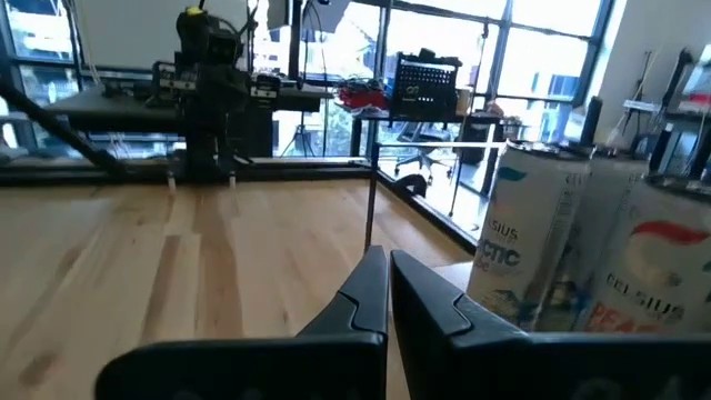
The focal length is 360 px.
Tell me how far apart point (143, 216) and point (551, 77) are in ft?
16.597

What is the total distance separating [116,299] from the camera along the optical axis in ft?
1.187

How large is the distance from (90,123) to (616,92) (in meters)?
5.304

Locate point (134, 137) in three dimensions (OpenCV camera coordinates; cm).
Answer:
(-69.2, -19.3, 109.2)

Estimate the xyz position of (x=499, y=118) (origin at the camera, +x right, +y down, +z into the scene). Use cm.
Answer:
(113.7, -68.3, 299.1)

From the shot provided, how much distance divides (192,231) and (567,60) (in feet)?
16.971

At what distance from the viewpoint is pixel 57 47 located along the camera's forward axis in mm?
2926

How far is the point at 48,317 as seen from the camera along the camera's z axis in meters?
0.330

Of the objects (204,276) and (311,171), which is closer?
(204,276)

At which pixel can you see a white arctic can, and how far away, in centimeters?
[520, 255], 24.4 centimeters

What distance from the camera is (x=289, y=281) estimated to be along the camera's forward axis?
0.423m

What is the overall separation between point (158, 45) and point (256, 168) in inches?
110.41

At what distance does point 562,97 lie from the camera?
465.0cm

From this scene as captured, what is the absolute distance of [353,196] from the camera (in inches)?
28.26

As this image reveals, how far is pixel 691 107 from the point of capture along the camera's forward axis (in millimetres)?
3054

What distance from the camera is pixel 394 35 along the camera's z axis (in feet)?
13.044

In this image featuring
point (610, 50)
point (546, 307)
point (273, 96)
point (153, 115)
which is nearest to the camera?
point (546, 307)

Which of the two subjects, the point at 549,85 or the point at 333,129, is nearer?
the point at 333,129
